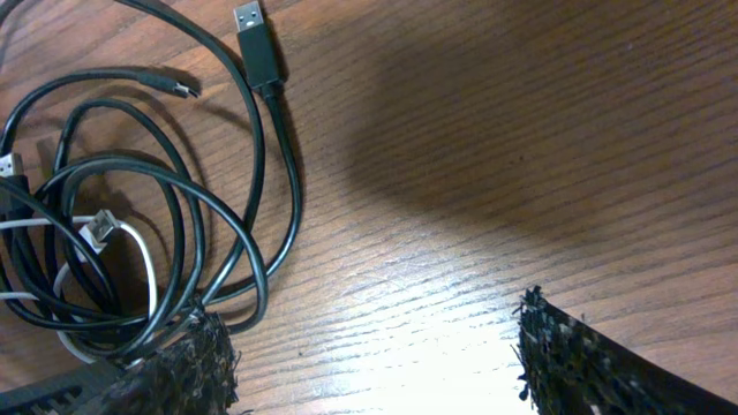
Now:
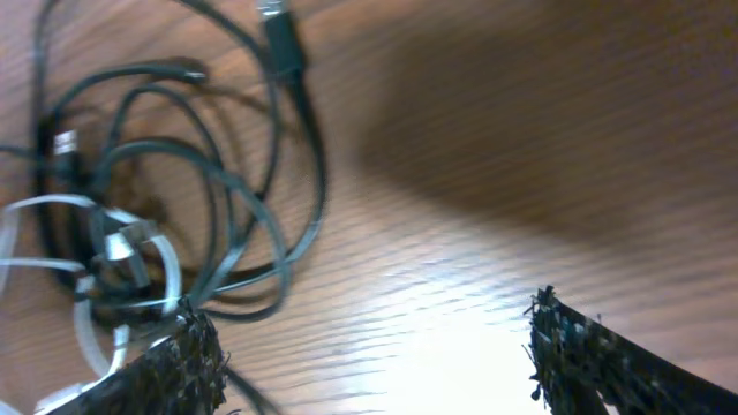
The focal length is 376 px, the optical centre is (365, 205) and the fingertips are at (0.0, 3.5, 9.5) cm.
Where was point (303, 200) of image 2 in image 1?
[283, 218]
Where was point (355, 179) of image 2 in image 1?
[332, 191]
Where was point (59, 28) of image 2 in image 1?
[12, 33]
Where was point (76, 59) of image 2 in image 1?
[29, 70]
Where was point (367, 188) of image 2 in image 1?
[344, 198]
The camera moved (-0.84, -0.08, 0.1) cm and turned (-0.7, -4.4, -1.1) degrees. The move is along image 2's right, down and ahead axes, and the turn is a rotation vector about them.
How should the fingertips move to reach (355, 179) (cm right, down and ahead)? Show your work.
In image 1: (332, 191)
Lens distortion: small
Without the rotation = (332, 191) rotated by (0.7, 4.4, 1.1) degrees = (361, 186)
Parallax in y = 186 − 179 = 7 px, too small to triangulate
Depth by eye ≈ 16.6 cm
Right of the camera = (x − centre x) × depth / focal length = (355 − 365) × 16.6 / 376 = -0.4 cm
Down from the camera = (y − centre y) × depth / focal length = (179 − 205) × 16.6 / 376 = -1.1 cm
Offset = (right, down, depth) − fingertips = (-0.4, -1.1, 16.6) − (0.0, 3.5, 9.5) = (-0.4, -4.6, 7.1) cm
Between the fingers? no
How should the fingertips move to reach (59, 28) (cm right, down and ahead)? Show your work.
In image 1: (12, 33)
Lens distortion: too large to triangulate
Depth by eye ≈ 21.6 cm
Right of the camera ≈ -17.8 cm
Down from the camera ≈ -10.4 cm
Offset = (right, down, depth) − fingertips = (-17.8, -10.4, 21.6) − (0.0, 3.5, 9.5) = (-17.8, -13.9, 12.1) cm
Between the fingers? no
